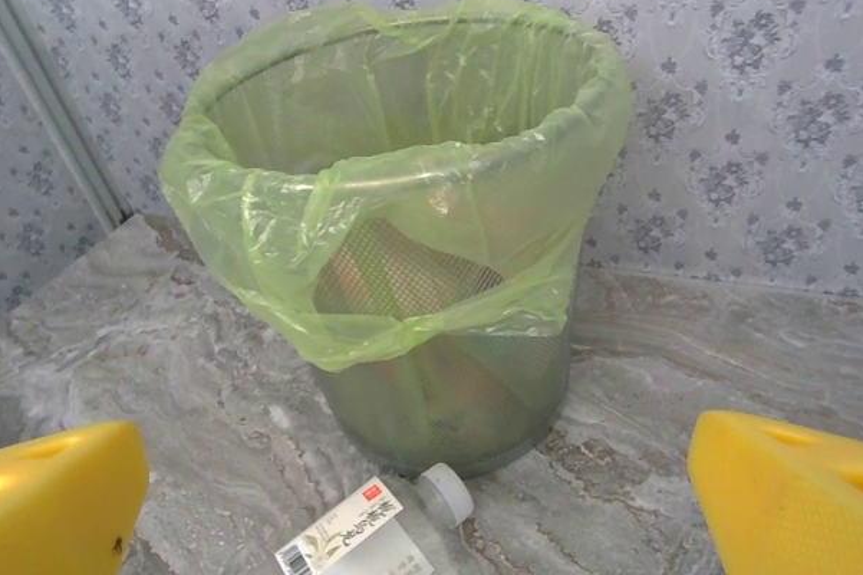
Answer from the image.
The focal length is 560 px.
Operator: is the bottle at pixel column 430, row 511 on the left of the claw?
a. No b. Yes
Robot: a
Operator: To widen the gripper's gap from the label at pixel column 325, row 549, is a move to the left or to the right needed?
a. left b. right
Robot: b
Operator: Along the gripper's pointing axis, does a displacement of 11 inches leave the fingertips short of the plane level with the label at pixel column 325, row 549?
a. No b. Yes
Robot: a
